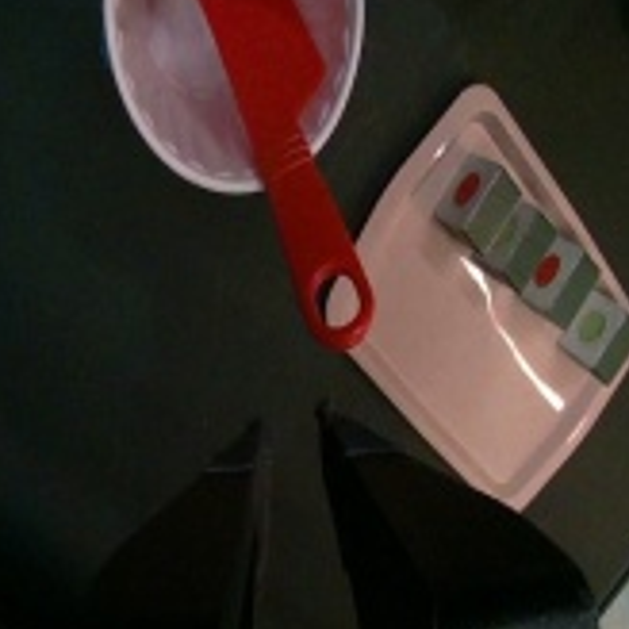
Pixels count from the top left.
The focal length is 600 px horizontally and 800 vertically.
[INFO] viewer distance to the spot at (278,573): 43.2 cm.
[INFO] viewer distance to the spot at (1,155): 31.4 cm.
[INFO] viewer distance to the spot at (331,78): 26.1 cm.
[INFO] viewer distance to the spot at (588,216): 41.8 cm.
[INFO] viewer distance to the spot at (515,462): 45.7 cm.
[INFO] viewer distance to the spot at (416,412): 41.6 cm.
